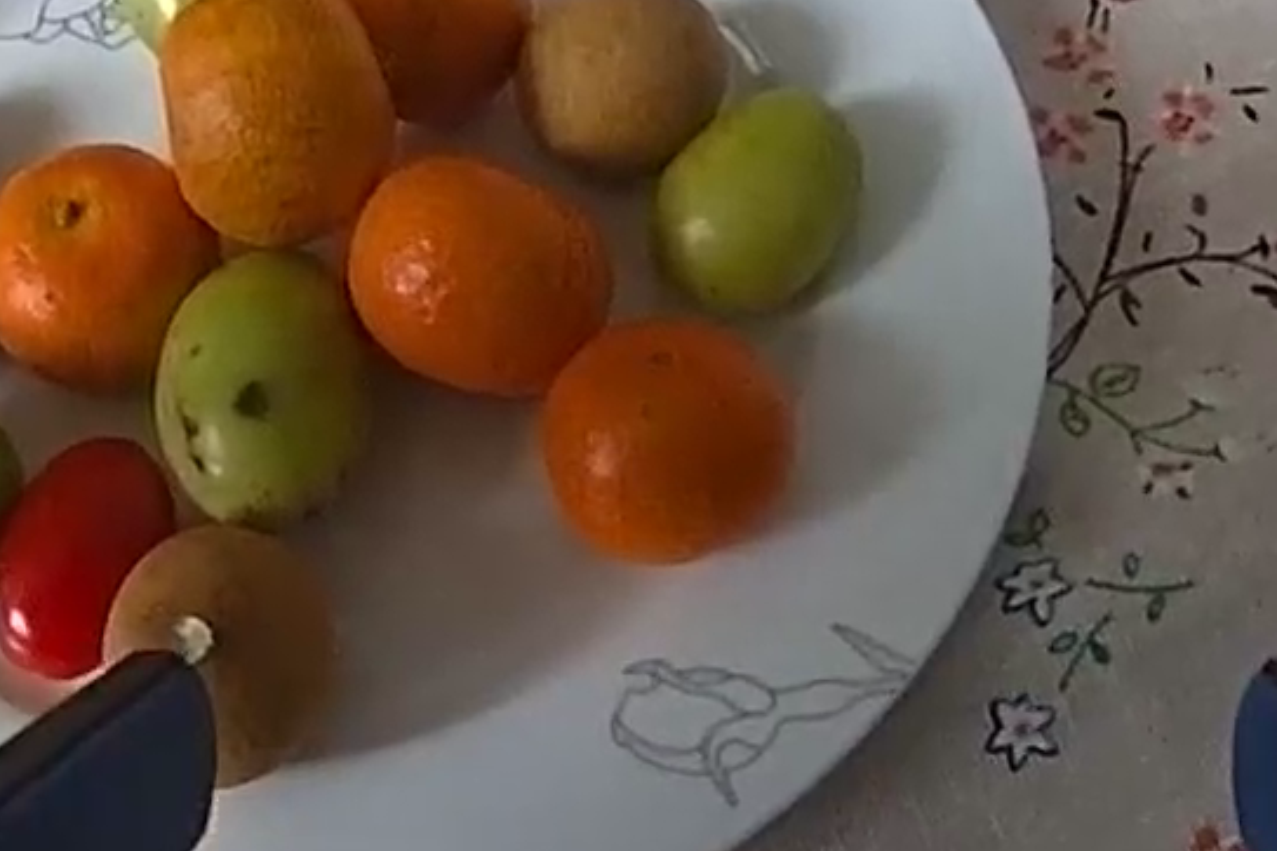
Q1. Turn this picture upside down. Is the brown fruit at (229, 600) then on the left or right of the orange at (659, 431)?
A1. Right.

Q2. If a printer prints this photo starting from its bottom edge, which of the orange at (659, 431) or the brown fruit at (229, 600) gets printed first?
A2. The brown fruit.

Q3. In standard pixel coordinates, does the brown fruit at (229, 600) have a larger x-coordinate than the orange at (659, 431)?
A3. No.

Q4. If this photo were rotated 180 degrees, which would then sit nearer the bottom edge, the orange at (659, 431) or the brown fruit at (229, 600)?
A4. The orange.

